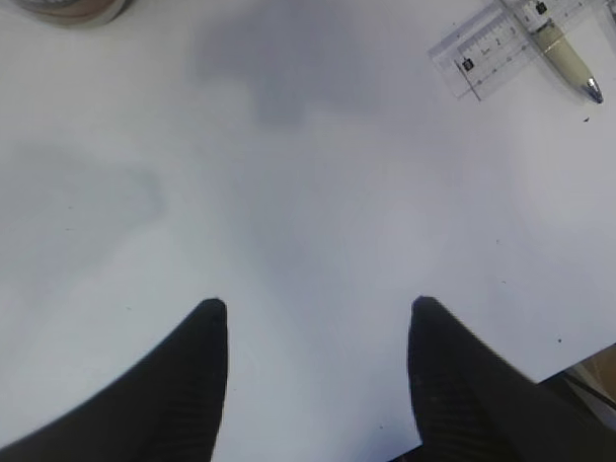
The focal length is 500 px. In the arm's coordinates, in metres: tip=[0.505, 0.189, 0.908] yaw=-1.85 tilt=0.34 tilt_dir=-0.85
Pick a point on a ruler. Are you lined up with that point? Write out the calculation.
Ruler: at (488, 49)
Going straight down, the gripper lands at: (266, 242)
Offset right in the picture: about 0.118 m
Offset up in the picture: about 0.101 m
Picture right, in the arm's axes = (cos(yaw), sin(yaw)) = (cos(-1.85), sin(-1.85)) = (-0.276, -0.961)
Picture up, in the arm's axes = (-sin(yaw), cos(yaw)) = (0.961, -0.276)
Move = offset right * picture right + offset up * picture up = 0.118 * (-0.276, -0.961) + 0.101 * (0.961, -0.276) = (0.064, -0.141) m
New position = tip + move = (0.505, 0.189) + (0.064, -0.141) = (0.569, 0.048) m
Distance to move = sqrt(0.064^2 + (-0.141)^2) = 0.155 m
Lined up (within 0.02 m)? 0.155 >= 0.02, so no
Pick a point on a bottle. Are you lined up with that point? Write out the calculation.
Bottle: at (61, 0)
Going straight down, the gripper lands at: (266, 242)
Offset right in the picture: about -0.081 m
Offset up in the picture: about 0.101 m
Picture right, in the arm's axes = (cos(yaw), sin(yaw)) = (cos(-1.85), sin(-1.85)) = (-0.276, -0.961)
Picture up, in the arm's axes = (-sin(yaw), cos(yaw)) = (0.961, -0.276)
Move = offset right * picture right + offset up * picture up = -0.081 * (-0.276, -0.961) + 0.101 * (0.961, -0.276) = (0.119, 0.050) m
New position = tip + move = (0.505, 0.189) + (0.119, 0.050) = (0.624, 0.239) m
Distance to move = sqrt(0.119^2 + 0.050^2) = 0.129 m
Lined up (within 0.02 m)? 0.129 >= 0.02, so no
